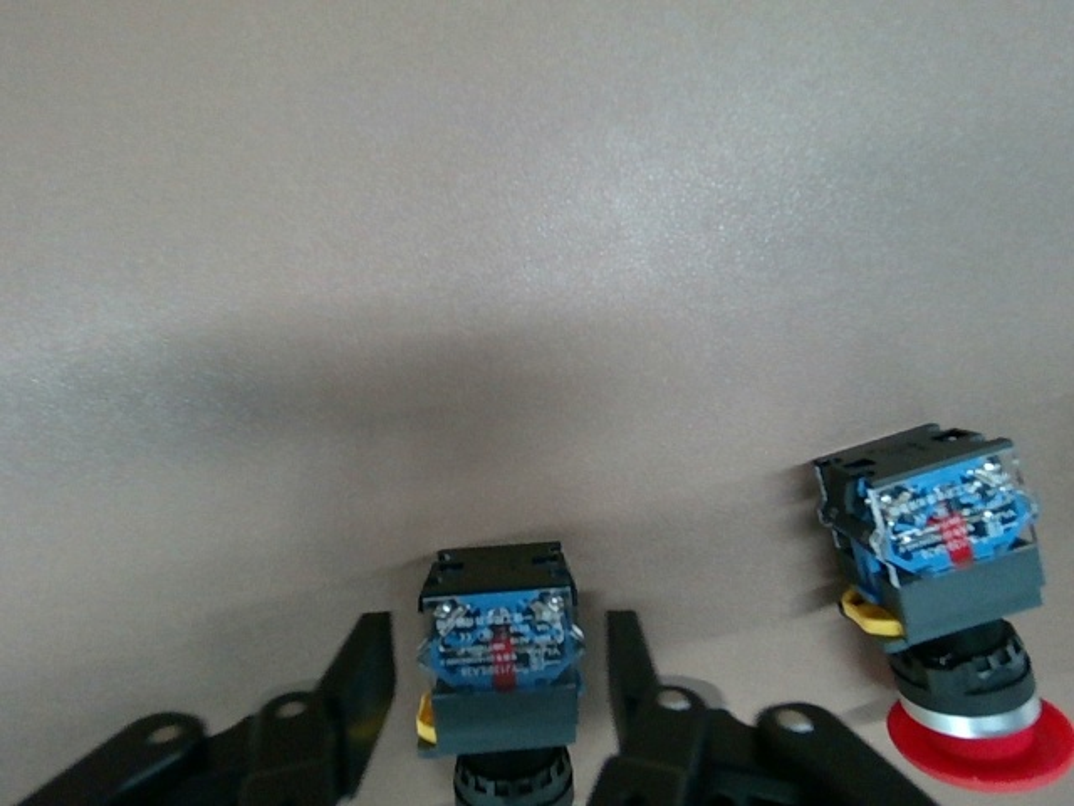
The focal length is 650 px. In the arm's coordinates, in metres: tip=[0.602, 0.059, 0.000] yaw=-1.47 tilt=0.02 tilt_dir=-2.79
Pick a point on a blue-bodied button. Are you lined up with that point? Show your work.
Blue-bodied button: at (499, 672)
Going straight down, the gripper lands at: (498, 642)
Error right in the picture: about 0.001 m
Error up in the picture: about 0.005 m (measured in the arm's xy plane; from this camera angle, the point appears below the landing spot)
Picture right, in the arm's axes = (cos(yaw), sin(yaw)) = (cos(-1.47), sin(-1.47)) = (0.101, -0.995)
Picture up, in the arm's axes = (-sin(yaw), cos(yaw)) = (0.995, 0.101)
Move = error right * picture right + error up * picture up = 0.001 * (0.101, -0.995) + 0.005 * (0.995, 0.101) = (0.005, 0.000) m
New position = tip + move = (0.602, 0.059) + (0.005, 0.000) = (0.607, 0.059) m
Distance to move = sqrt(0.005^2 + 0.000^2) = 0.005 m
Lined up (within 0.02 m)? 0.005 < 0.02, so yes
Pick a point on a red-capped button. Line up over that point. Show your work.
Red-capped button: at (950, 570)
Going straight down, the gripper lands at: (498, 642)
Error right in the picture: about 0.099 m
Error up in the picture: about 0.027 m
Picture right, in the arm's axes = (cos(yaw), sin(yaw)) = (cos(-1.47), sin(-1.47)) = (0.101, -0.995)
Picture up, in the arm's axes = (-sin(yaw), cos(yaw)) = (0.995, 0.101)
Move = error right * picture right + error up * picture up = 0.099 * (0.101, -0.995) + 0.027 * (0.995, 0.101) = (0.037, -0.096) m
New position = tip + move = (0.602, 0.059) + (0.037, -0.096) = (0.639, -0.037) m
Distance to move = sqrt(0.037^2 + (-0.096)^2) = 0.103 m
Lined up already (within 0.02 m)? 0.103 >= 0.02, so no
